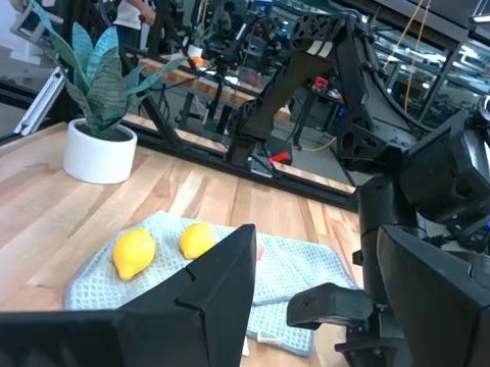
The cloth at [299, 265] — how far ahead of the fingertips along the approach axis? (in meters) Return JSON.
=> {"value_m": 0.343}
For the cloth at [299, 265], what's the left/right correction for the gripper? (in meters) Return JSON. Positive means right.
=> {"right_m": -0.003}
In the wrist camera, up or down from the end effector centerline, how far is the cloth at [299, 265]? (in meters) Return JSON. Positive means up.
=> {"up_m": -0.246}
